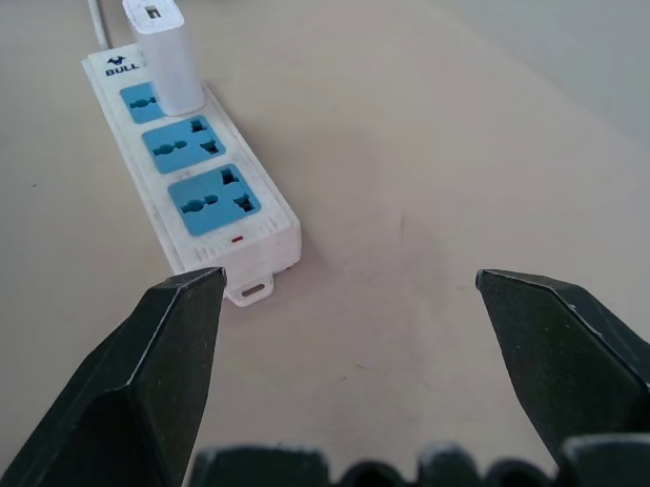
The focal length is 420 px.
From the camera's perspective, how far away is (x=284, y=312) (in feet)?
0.638

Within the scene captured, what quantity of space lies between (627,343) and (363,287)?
0.143 meters

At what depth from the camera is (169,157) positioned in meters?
0.203

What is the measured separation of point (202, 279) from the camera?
0.295ft

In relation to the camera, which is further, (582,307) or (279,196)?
(279,196)

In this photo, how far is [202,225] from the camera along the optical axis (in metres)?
0.182

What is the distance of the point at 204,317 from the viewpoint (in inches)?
3.52

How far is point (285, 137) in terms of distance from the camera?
0.854 ft

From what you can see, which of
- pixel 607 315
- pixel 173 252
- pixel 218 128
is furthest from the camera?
pixel 218 128

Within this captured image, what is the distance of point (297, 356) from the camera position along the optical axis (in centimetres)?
18.3

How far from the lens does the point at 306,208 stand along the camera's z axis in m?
0.230

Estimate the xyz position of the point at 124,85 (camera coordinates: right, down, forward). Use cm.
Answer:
(-11.2, -8.8, 22.8)

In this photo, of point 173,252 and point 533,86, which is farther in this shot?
point 533,86

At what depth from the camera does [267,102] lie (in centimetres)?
27.7

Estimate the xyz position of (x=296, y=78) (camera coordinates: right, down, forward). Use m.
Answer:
(-0.021, -0.118, 0.295)

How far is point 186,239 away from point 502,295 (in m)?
0.129

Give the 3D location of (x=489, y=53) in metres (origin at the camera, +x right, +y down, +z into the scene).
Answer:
(0.131, -0.152, 0.329)

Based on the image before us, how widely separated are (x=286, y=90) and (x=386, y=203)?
114mm

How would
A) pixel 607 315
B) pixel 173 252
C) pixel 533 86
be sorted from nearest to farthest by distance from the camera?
pixel 607 315, pixel 173 252, pixel 533 86

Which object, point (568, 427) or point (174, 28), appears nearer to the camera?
point (568, 427)

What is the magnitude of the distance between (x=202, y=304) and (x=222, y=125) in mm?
156

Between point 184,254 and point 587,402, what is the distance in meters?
0.147

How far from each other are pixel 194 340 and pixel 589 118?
1.038 ft
